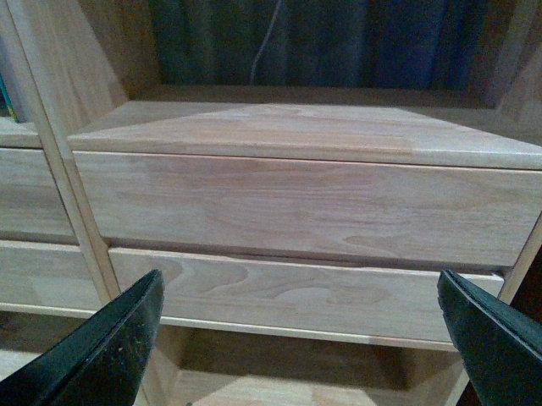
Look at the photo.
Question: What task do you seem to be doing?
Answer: Possibly approaching a wooden drawer to open it

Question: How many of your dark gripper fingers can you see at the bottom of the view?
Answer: I can see two dark gripper fingers.

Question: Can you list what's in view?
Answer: Pale wooden drawers, shelves, a dark blue backdrop, a thin cord and my gripper fingers

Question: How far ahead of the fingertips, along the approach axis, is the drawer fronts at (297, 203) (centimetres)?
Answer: 28 centimeters

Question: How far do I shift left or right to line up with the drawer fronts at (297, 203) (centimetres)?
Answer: right 2 centimeters

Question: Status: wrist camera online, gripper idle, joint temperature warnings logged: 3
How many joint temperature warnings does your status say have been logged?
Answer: 3 warnings

